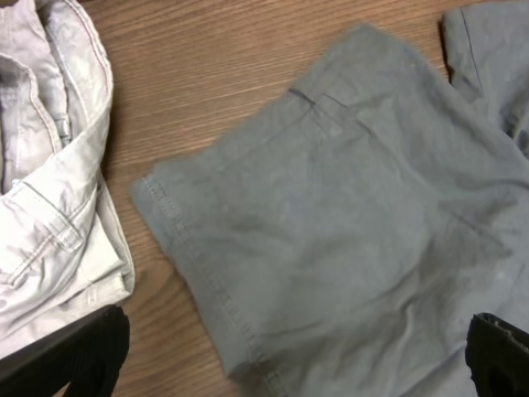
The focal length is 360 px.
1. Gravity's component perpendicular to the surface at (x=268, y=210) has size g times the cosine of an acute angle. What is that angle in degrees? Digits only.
0
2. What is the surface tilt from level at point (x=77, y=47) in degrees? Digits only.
25
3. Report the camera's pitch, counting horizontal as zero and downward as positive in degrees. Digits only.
78
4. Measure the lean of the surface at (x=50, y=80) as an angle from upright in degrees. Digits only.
57
